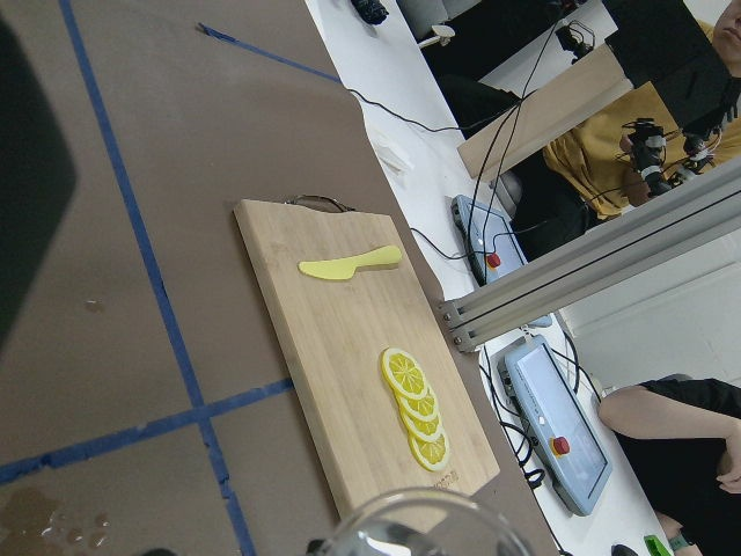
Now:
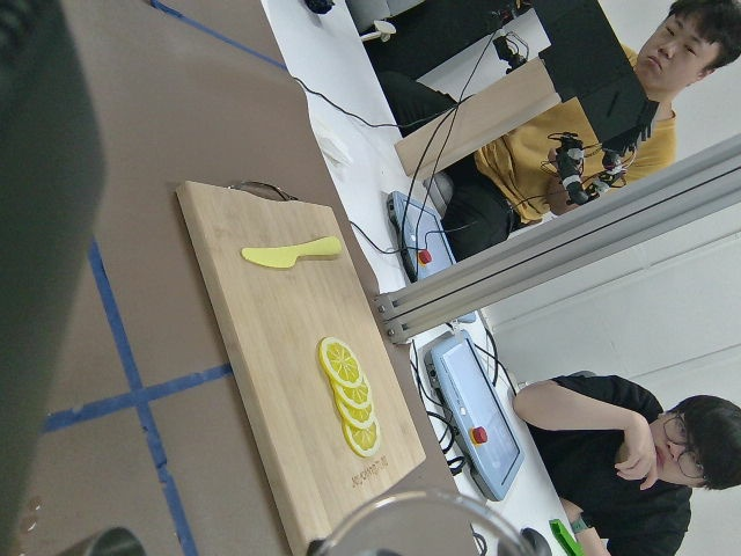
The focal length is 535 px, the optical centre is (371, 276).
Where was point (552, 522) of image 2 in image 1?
[647, 539]
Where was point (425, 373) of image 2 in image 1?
[499, 381]
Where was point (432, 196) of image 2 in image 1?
[500, 197]
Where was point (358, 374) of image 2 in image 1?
[423, 385]
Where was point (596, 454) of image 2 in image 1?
[695, 465]
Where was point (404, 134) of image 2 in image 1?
[467, 137]
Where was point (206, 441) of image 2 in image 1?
[268, 457]
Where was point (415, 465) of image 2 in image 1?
[488, 478]
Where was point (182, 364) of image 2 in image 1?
[242, 380]
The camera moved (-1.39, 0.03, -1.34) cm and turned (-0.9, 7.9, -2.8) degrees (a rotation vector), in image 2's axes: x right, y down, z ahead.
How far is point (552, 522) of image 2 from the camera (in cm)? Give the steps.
Same point in image 1: (647, 539)
Lens distortion: small
With the camera's turn undone = (647, 539) rotated by (0.9, -7.9, 2.8) degrees = (546, 525)
Disparity in x = 546 - 552 = -6 px, too small to triangulate
Depth ≈ 119.2 cm
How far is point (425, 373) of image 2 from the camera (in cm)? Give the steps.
Same point in image 1: (499, 381)
Lens distortion: small
With the camera's turn undone = (499, 381) rotated by (0.9, -7.9, 2.8) degrees = (418, 374)
Disparity in x = 418 - 425 = -7 px, too small to triangulate
Depth ≈ 97.8 cm
